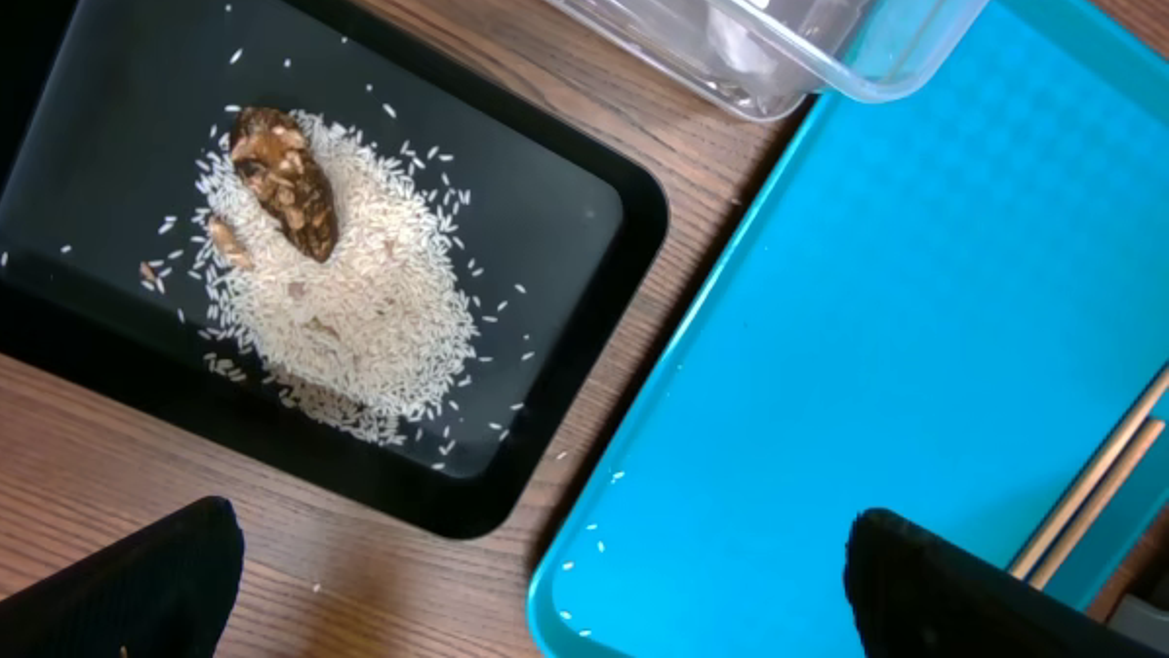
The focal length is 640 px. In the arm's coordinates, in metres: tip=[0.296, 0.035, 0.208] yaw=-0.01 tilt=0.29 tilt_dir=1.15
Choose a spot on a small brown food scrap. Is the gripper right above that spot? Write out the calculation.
Small brown food scrap: at (274, 161)
Going straight down, the gripper lands at: (492, 294)
Offset right in the image ≈ -0.090 m
Offset up in the image ≈ 0.059 m
Image right, in the arm's axes = (cos(yaw), sin(yaw)) = (cos(-0.01), sin(-0.01)) = (1.000, -0.010)
Image up, in the arm's axes = (-sin(yaw), cos(yaw)) = (0.010, 1.000)
Move = offset right × image right + offset up × image up = -0.090 × (1.000, -0.010) + 0.059 × (0.010, 1.000) = (-0.089, 0.060) m
Goal = tip + move = (0.296, 0.035) + (-0.089, 0.060) = (0.207, 0.095) m
Distance to move = √((-0.089)² + 0.060²) = 0.107 m
Lined up (within 0.02 m)? 0.107 ≥ 0.02, so no
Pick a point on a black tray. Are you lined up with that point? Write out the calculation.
Black tray: at (86, 84)
Going straight down, the gripper lands at: (492, 294)
Offset right in the image ≈ -0.170 m
Offset up in the image ≈ 0.090 m
Image right, in the arm's axes = (cos(yaw), sin(yaw)) = (cos(-0.01), sin(-0.01)) = (1.000, -0.010)
Image up, in the arm's axes = (-sin(yaw), cos(yaw)) = (0.010, 1.000)
Move = offset right × image right + offset up × image up = -0.170 × (1.000, -0.010) + 0.090 × (0.010, 1.000) = (-0.169, 0.092) m
Goal = tip + move = (0.296, 0.035) + (-0.169, 0.092) = (0.127, 0.127) m
Distance to move = √((-0.169)² + 0.092²) = 0.192 m
Lined up (within 0.02 m)? 0.192 ≥ 0.02, so no
